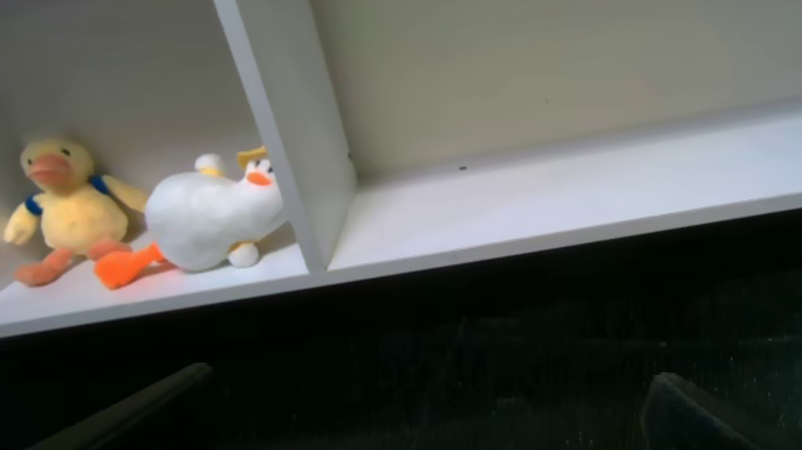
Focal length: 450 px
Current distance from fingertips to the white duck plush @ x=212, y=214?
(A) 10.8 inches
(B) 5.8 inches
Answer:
(A)
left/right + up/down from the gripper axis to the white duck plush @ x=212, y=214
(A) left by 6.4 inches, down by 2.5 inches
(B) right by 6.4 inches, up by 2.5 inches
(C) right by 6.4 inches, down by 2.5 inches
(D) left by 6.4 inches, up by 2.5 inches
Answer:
(A)
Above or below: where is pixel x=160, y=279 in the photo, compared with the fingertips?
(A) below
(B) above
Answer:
(B)
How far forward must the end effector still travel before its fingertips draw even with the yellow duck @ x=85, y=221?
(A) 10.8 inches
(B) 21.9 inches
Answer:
(A)
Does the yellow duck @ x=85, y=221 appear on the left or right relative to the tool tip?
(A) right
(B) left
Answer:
(B)
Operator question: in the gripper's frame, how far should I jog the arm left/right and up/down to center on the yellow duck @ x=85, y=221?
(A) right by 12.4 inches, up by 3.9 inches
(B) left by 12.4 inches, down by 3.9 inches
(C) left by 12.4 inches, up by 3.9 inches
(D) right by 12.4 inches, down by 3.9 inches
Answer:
(B)
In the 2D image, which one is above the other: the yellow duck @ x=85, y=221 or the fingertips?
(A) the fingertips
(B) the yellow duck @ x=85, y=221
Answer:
(B)
